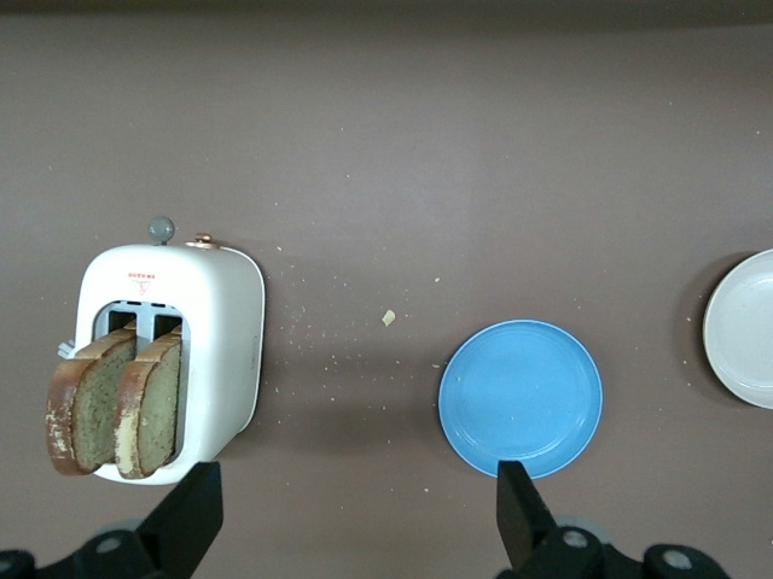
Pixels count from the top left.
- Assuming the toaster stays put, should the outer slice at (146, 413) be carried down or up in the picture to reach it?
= up
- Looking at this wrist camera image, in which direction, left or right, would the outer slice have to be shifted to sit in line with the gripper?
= right
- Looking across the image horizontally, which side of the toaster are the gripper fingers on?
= right
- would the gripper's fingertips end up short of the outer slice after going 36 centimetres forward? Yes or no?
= no
